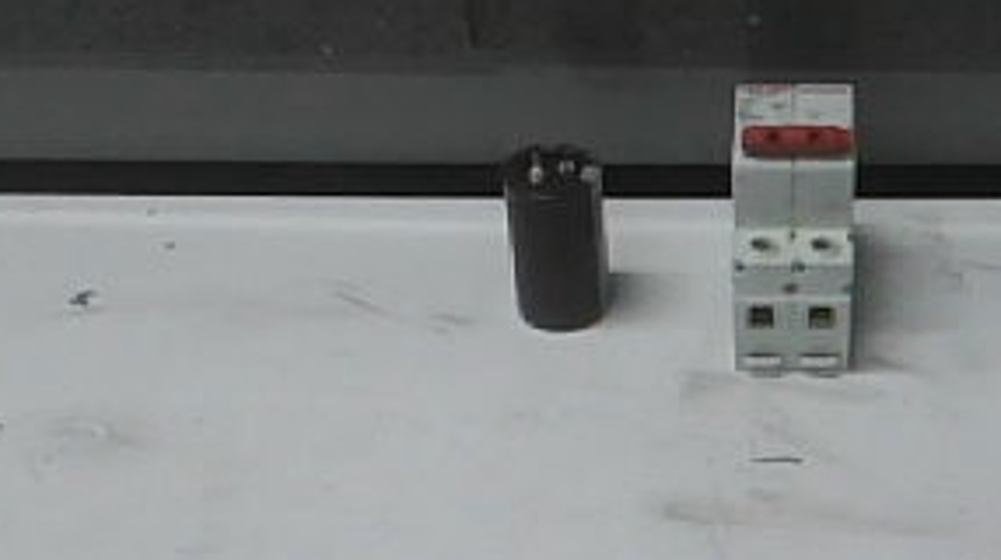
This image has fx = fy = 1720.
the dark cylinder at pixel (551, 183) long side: 5.7 cm.
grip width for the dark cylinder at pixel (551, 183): 2.7 cm.
